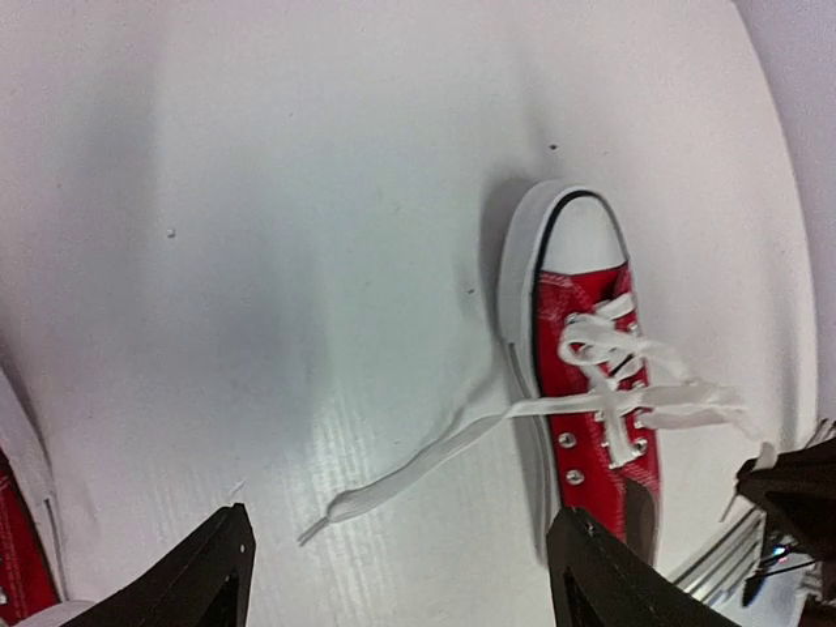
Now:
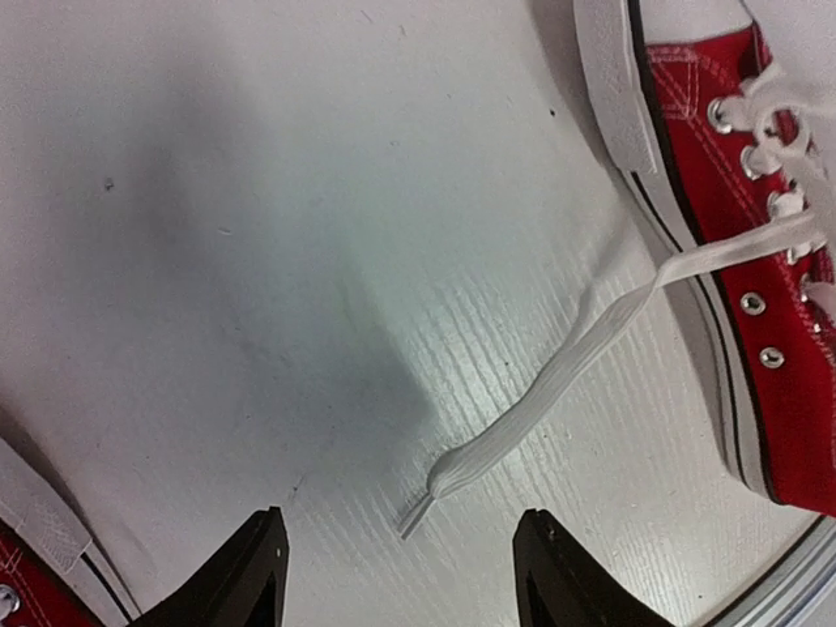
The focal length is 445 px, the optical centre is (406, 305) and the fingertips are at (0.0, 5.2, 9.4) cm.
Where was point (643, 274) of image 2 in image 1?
[499, 407]
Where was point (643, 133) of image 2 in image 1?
[523, 322]
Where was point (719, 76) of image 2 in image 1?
[580, 299]
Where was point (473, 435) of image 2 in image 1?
[366, 484]
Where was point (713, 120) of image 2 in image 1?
[567, 325]
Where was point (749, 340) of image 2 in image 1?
[561, 463]
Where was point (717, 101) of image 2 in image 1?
[575, 314]
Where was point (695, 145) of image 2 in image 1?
[551, 338]
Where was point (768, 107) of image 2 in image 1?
[608, 323]
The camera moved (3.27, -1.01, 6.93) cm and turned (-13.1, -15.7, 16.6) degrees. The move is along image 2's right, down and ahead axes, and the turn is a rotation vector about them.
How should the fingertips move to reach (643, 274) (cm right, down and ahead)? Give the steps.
Match in image 1: (499, 407)
Lens distortion: too large to triangulate
Estimated depth ≈ 14.6 cm
Right of the camera ≈ 8.6 cm
Down from the camera ≈ -1.1 cm
From the fingertips = (right, down, depth) - fingertips = (8.6, -1.1, 14.6) - (0.0, 5.2, 9.4) = (8.6, -6.3, 5.2) cm
Is that point where the fingertips would close? no
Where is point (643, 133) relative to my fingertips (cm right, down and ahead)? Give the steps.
Match in image 1: (523, 322)
Lens distortion: too large to triangulate
Estimated depth ≈ 11.4 cm
Right of the camera ≈ 7.1 cm
Down from the camera ≈ -5.2 cm
From the fingertips = (right, down, depth) - fingertips = (7.1, -5.2, 11.4) - (0.0, 5.2, 9.4) = (7.1, -10.4, 2.0) cm
Is that point where the fingertips would close? no
